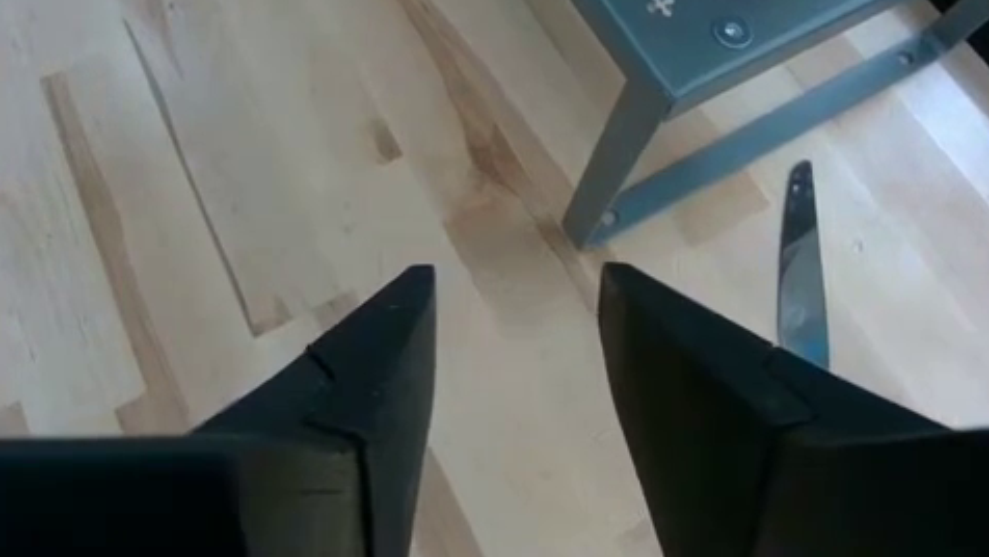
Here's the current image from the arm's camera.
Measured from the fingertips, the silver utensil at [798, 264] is 21.8 cm away.
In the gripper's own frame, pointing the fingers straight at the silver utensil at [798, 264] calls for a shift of 12.8 cm right and 7.5 cm down.
